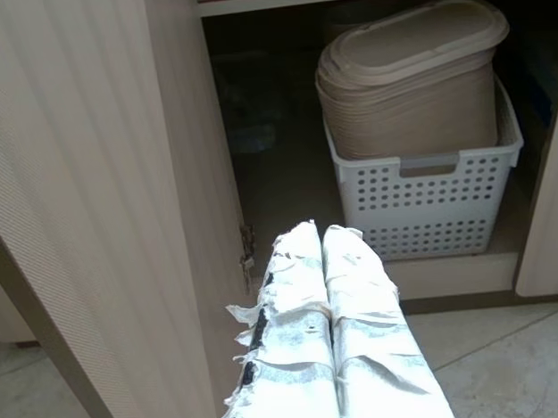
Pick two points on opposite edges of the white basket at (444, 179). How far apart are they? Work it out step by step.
Physical span ≈ 24.2 cm
Edge pixels: (344, 209), (517, 158)
Apparent span = √((517 - 344)² + (209 - 158)²) = 180 px
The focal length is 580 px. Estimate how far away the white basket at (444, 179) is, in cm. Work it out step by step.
Depth = focal length × physical span / apparent span = 580 × 24.2 / 180 = 78.0 cm
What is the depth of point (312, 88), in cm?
121.9
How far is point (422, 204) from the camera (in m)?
0.836
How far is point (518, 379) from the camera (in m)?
0.832
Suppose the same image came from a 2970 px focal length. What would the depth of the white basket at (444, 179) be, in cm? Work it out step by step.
Depth = focal length × physical span / apparent span = 2970 × 24.2 / 180 = 399.3 cm
